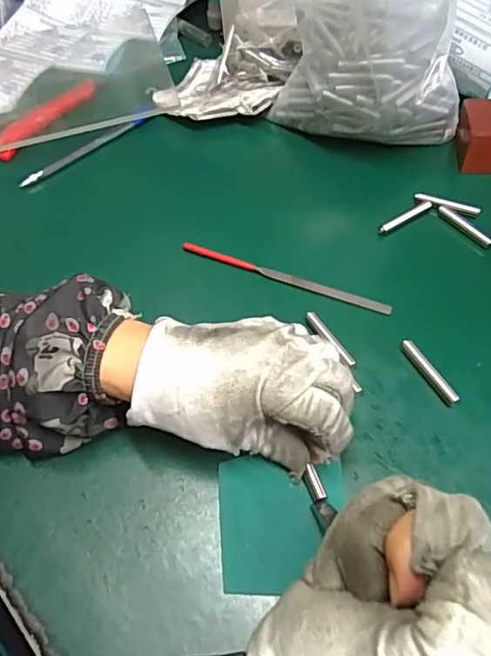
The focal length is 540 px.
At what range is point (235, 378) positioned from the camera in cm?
26.6

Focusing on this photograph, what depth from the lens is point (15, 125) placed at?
488 mm

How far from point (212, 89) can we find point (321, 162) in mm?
145

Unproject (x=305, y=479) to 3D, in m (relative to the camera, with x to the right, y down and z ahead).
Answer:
(0.032, 0.081, 0.293)

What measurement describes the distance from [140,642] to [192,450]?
3.77 inches

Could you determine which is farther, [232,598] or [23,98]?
[23,98]

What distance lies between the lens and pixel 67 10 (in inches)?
24.13

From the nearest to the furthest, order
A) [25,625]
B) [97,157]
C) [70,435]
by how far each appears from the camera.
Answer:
[25,625] → [70,435] → [97,157]

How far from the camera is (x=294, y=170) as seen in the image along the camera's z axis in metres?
0.477

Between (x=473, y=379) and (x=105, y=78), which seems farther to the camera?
(x=105, y=78)

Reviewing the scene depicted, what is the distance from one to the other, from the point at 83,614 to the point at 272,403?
0.137 meters

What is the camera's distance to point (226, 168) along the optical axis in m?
0.484

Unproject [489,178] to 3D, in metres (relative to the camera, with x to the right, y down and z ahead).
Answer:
(0.202, -0.124, 0.445)

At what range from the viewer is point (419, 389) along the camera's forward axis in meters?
0.330

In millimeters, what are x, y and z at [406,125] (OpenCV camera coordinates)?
(131, -165, 435)

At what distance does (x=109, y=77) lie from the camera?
0.541 meters

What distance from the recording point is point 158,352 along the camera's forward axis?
278mm

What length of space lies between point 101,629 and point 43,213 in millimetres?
340

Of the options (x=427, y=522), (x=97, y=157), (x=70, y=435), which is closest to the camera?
(x=427, y=522)

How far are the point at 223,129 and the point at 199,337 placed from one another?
284 millimetres

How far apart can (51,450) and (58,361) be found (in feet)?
0.203

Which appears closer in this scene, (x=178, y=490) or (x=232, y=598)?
(x=232, y=598)

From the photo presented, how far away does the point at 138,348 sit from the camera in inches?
11.09
